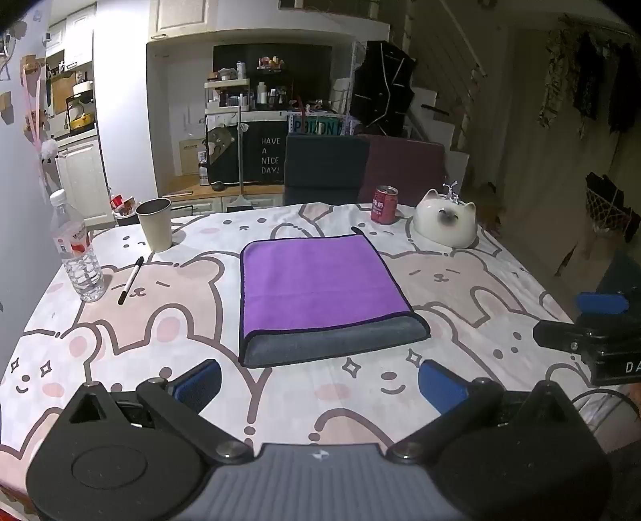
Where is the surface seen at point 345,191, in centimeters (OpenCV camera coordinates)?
(12.5, -48.9, 138.7)

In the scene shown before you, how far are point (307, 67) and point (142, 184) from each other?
1.591 meters

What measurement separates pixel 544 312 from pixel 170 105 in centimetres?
279.3

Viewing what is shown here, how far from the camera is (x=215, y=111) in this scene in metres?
1.756

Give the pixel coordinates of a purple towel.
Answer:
[320, 280]

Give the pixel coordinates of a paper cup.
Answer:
(155,224)

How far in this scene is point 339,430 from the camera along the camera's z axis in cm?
34.0

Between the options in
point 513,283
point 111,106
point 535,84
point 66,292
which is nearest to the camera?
point 66,292

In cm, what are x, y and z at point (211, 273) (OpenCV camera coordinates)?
(-21.1, -3.9, 55.5)

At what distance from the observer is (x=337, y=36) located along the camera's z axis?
1.535 metres

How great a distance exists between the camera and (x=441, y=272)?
2.025ft

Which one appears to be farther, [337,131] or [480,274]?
[337,131]

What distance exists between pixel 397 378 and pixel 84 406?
0.394 meters

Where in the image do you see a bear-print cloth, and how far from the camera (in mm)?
(160, 320), 448 mm

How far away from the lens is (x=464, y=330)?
0.485m

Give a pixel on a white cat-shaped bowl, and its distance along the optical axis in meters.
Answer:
(445, 224), 0.676 meters

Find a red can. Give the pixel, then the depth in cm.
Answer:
(384, 204), 72.4 cm

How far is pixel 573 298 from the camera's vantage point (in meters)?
1.860

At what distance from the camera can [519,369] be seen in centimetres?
41.9

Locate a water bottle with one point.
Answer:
[76,249]

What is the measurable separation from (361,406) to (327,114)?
6.874ft

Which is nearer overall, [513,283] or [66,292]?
[66,292]

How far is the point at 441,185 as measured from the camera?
222.0 centimetres
